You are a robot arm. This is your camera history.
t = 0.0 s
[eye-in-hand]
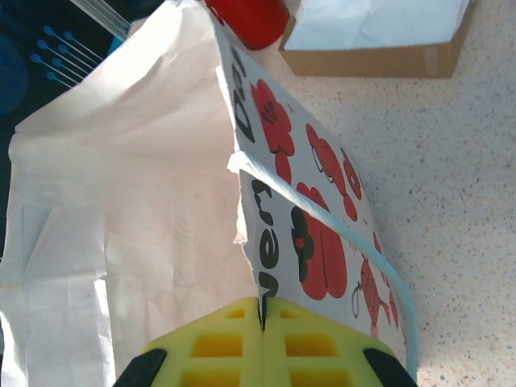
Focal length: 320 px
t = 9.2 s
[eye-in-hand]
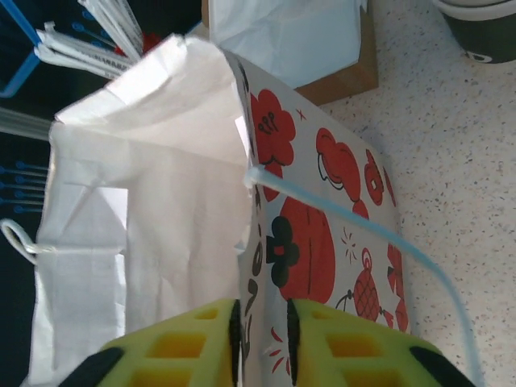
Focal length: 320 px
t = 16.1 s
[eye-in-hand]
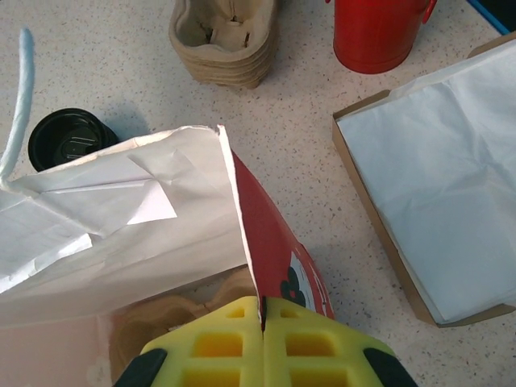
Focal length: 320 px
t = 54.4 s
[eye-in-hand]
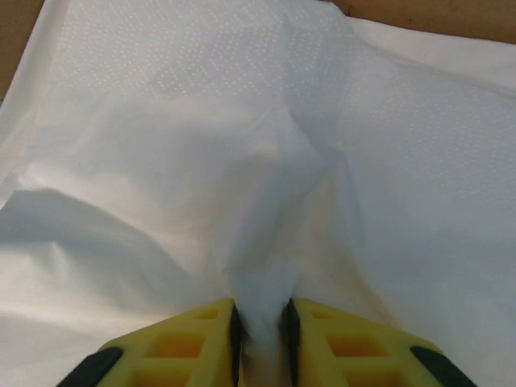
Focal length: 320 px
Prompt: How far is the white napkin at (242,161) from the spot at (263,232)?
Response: ~2.1 centimeters

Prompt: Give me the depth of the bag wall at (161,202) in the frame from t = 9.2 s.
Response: ~23.0 centimeters

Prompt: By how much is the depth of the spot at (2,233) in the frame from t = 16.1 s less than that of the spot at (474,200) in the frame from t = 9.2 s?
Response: 13.6 centimeters

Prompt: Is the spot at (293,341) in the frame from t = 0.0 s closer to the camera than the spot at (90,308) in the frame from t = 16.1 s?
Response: yep

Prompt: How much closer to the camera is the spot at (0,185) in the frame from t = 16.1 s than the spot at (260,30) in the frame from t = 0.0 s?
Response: 37.4 centimeters

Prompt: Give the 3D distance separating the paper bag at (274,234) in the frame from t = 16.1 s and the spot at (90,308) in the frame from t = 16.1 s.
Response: ~23.4 centimeters

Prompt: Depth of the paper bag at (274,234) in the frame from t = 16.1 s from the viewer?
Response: ~10.9 centimeters

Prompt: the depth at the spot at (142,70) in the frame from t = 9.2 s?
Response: ~13.4 centimeters

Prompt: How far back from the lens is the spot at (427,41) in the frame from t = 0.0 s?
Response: ~32.4 centimeters

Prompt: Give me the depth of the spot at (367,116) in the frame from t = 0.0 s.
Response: ~38.8 centimeters

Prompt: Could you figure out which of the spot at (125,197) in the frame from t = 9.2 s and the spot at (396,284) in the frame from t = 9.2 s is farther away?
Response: the spot at (396,284) in the frame from t = 9.2 s

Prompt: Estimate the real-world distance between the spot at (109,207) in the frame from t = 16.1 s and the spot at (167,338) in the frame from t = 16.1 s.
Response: ~9.1 centimeters

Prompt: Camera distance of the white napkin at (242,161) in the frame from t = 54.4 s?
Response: ~8.9 centimeters

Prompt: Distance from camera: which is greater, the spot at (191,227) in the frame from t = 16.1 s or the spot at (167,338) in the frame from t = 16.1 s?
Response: the spot at (191,227) in the frame from t = 16.1 s

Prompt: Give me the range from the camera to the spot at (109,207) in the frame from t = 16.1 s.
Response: ~14.0 centimeters

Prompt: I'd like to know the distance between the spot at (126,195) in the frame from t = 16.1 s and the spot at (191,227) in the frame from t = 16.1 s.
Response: ~5.3 centimeters

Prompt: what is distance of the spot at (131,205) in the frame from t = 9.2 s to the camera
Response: ~21.3 centimeters

